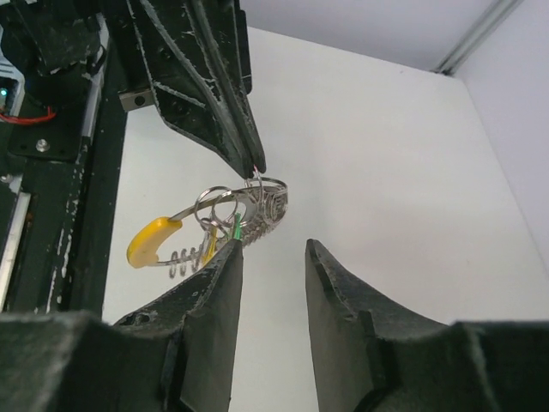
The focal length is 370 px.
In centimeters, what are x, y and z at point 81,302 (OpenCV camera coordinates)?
(-20.0, 10.0, 38.1)

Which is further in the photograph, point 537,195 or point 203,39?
point 537,195

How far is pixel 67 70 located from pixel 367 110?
1.586 ft

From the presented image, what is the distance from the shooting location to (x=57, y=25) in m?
0.360

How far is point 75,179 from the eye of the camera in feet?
1.422

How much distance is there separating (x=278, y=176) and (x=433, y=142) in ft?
1.143

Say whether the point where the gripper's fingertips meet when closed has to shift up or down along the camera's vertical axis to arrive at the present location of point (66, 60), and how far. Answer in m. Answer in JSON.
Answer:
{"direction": "up", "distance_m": 0.169}

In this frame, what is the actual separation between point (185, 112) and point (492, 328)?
0.649 ft

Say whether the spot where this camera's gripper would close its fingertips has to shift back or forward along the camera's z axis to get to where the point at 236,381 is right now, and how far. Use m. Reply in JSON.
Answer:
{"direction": "forward", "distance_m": 0.243}

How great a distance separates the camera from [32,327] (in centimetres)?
3.4

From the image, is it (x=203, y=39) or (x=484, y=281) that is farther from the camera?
(x=484, y=281)

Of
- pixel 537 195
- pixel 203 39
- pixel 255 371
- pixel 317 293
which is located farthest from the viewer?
pixel 537 195

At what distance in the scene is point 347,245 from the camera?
20.57 inches

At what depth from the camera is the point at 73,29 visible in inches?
14.69

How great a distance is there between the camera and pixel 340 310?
0.080 m

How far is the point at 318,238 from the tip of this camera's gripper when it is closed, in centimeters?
36.8

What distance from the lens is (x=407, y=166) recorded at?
0.644 m

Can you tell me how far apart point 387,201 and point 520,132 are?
350 millimetres

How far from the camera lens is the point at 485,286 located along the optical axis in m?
0.573

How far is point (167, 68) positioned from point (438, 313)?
1.609 feet

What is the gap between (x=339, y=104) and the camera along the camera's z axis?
661 mm

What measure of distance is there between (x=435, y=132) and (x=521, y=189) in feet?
0.639

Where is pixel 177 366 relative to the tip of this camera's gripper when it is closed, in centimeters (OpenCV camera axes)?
(-1.3, 0.5, -9.8)

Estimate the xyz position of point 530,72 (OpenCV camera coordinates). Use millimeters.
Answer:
(491, -256, 696)

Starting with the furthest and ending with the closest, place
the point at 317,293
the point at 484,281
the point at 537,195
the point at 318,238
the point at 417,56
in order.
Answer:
the point at 417,56 > the point at 537,195 > the point at 484,281 > the point at 318,238 > the point at 317,293

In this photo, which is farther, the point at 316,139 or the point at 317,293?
the point at 316,139

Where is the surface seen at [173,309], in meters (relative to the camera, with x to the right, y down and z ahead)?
(-0.022, 0.022, 0.080)
